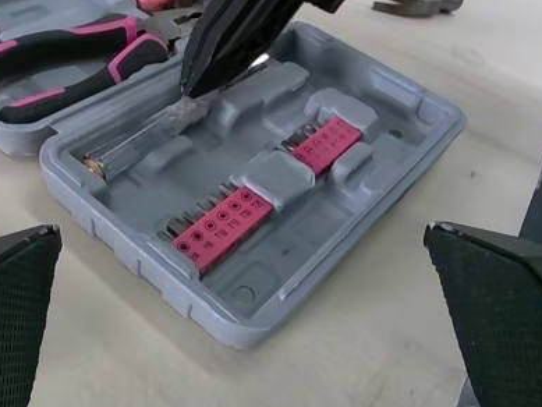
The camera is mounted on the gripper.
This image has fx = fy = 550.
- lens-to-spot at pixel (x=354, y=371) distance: 0.20m
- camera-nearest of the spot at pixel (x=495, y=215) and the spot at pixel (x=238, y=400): the spot at pixel (x=238, y=400)
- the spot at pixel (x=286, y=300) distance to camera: 0.19m
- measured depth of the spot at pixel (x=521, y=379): 0.08m
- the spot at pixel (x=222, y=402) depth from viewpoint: 0.18m
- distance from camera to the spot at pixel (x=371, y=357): 0.21m
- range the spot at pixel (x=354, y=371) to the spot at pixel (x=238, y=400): 0.05m
